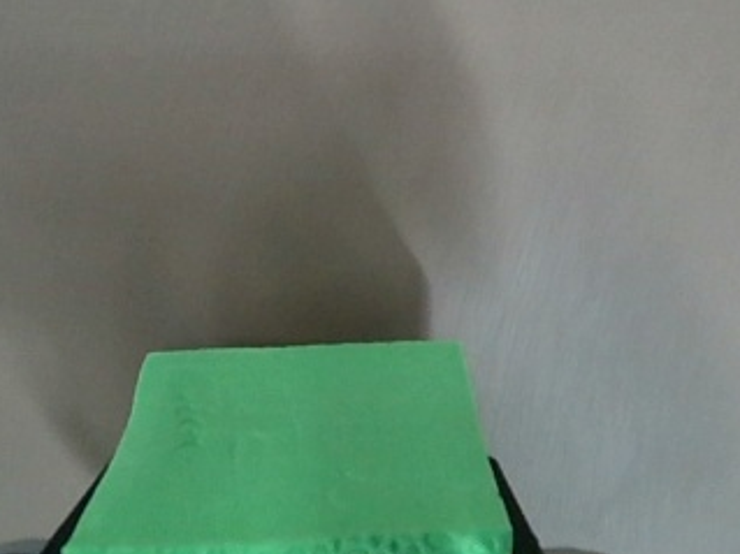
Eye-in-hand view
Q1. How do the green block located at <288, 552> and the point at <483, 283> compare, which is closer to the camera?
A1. The nearer one is the green block located at <288, 552>.

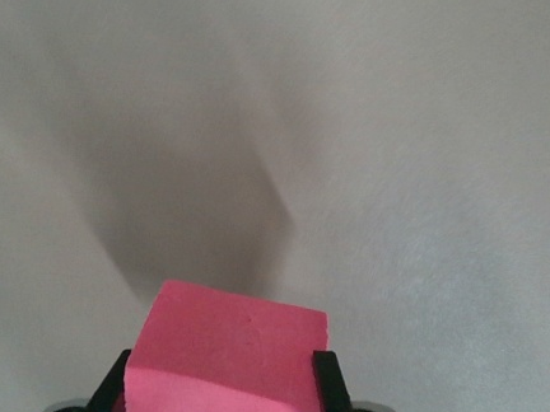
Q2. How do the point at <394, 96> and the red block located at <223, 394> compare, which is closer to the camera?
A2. The nearer one is the red block located at <223, 394>.

